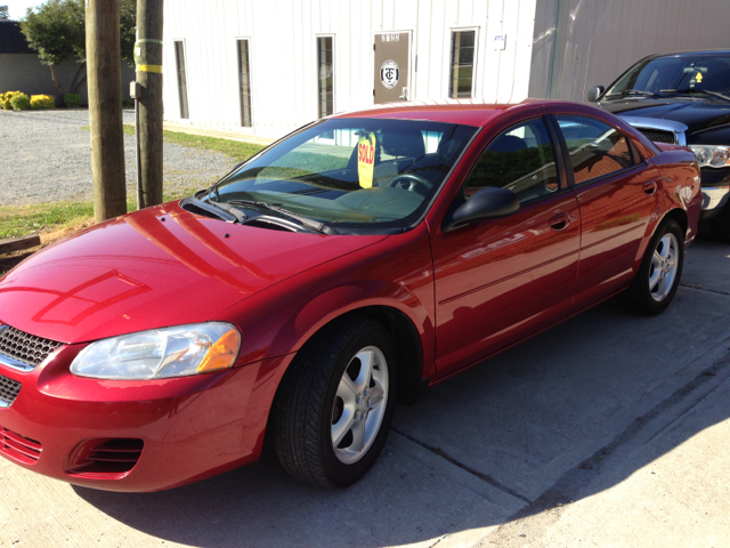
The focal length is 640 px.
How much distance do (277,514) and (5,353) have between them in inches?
49.7

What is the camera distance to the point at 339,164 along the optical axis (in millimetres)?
3754

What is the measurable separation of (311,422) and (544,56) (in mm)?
9542

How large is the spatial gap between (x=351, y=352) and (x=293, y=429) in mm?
389

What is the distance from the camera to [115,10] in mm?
5121

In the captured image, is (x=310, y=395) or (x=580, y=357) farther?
(x=580, y=357)

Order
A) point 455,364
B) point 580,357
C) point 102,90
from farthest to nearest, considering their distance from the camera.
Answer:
point 102,90
point 580,357
point 455,364

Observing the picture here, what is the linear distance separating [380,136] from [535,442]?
6.04 ft

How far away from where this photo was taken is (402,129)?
3.63 meters

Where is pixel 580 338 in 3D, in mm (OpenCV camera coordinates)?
(1499, 449, 4492)

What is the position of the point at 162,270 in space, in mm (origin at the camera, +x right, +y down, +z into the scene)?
(-859, -17, 2732)

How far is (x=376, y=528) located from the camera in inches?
103

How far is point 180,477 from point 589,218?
272cm

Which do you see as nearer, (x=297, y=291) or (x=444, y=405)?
(x=297, y=291)

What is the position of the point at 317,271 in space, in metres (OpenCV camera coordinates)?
(-0.19, -0.01, 2.64)

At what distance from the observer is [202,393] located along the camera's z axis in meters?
2.29

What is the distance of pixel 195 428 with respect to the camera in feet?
7.61

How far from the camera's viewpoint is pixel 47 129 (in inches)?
800

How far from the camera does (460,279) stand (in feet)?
10.2

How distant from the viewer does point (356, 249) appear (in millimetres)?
2822

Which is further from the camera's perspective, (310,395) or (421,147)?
(421,147)

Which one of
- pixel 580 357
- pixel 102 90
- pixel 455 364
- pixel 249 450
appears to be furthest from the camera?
pixel 102 90

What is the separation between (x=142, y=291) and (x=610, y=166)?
3.04 metres
